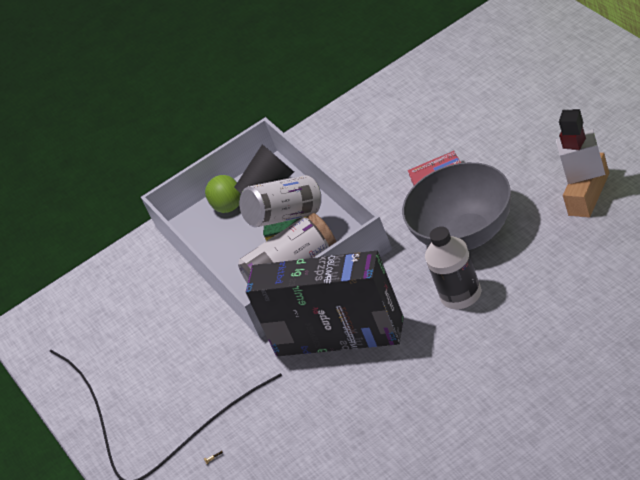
- depth reading for pixel (173, 161) (meters): 4.4
- point-to-point distance the bottle at pixel (452, 270)–the box at pixel (325, 303) (meters): 0.2
- estimated 3D distance, the block at pixel (582, 160) to pixel (173, 161) (meters): 1.9
- lens-to-block at pixel (582, 160) distance (meters): 2.7
- sensor-to-bottle at pixel (452, 270) distance (meters): 2.6
- measured depth of the can at pixel (280, 201) (meters): 2.8
- the box at pixel (325, 303)/pixel (226, 149) farther from lens: pixel (226, 149)
- camera depth of pixel (357, 220) (meters): 2.9
